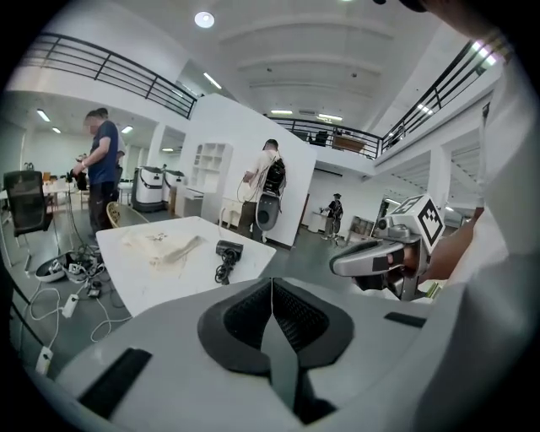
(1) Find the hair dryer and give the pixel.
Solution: (228, 251)
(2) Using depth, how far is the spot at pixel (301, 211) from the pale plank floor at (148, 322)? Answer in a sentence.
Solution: I can't tell, because I don't see any pale plank floor.
